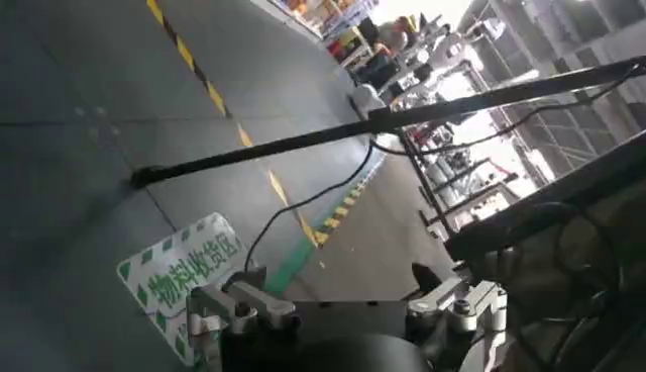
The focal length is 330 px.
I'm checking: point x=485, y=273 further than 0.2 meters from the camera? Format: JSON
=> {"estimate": true}
